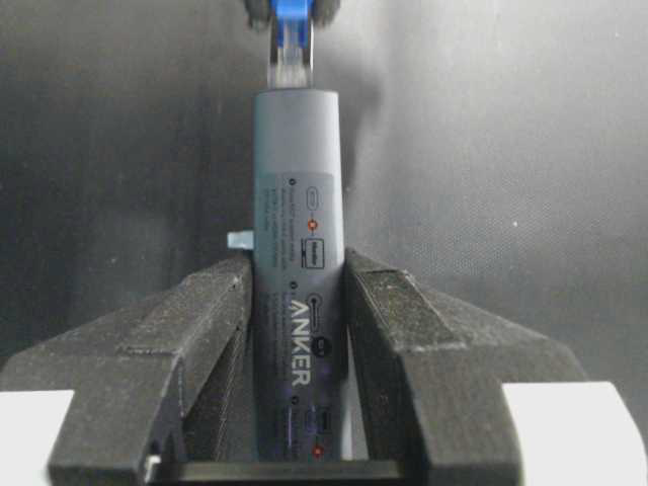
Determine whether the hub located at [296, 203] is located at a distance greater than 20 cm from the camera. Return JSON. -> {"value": false}
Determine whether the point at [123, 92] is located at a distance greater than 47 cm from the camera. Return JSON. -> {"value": false}
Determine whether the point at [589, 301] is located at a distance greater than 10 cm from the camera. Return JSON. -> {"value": true}
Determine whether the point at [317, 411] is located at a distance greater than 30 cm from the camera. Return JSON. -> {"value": false}
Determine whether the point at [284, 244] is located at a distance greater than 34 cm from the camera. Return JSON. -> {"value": false}
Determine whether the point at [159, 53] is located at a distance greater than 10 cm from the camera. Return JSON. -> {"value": true}
